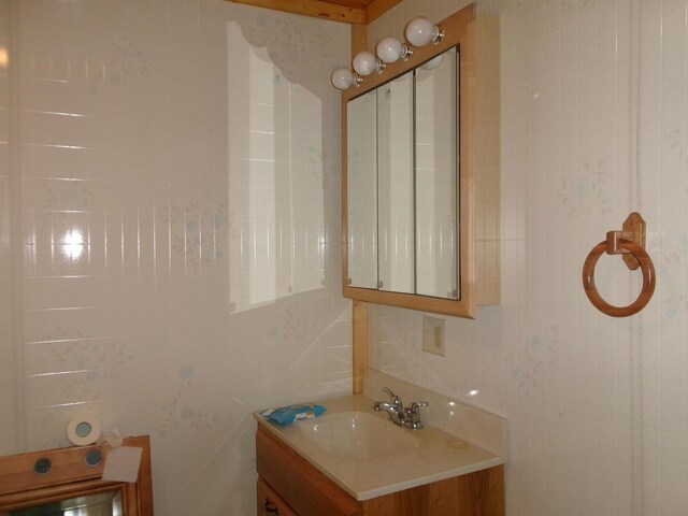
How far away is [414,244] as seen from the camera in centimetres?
171

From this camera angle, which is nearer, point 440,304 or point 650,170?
point 650,170

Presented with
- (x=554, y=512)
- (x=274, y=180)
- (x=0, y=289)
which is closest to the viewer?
(x=554, y=512)

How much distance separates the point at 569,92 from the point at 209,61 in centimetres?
121

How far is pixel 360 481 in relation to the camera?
1.37 m

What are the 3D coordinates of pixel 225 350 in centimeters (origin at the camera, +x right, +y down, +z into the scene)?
(-43, 33, 195)

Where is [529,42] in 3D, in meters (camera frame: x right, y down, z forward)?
(0.48, -0.56, 1.42)

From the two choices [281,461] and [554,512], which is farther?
[281,461]

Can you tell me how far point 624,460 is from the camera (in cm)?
119

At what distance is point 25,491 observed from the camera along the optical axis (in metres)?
1.60

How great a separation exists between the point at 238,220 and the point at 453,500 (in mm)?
1146

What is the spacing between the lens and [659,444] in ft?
3.67

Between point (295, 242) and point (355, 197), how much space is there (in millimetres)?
286

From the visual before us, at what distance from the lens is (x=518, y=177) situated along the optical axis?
145 cm

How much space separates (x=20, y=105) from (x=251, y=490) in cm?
150

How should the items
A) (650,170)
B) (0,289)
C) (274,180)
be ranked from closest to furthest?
(650,170) < (0,289) < (274,180)

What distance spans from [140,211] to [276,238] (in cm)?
49

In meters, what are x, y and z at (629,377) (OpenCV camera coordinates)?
(0.62, 0.26, 1.18)

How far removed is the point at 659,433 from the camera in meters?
1.12

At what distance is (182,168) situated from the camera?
1.87 m

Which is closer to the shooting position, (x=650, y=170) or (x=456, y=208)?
(x=650, y=170)

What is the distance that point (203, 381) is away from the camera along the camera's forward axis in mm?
1919

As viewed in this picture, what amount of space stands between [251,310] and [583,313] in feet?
3.77
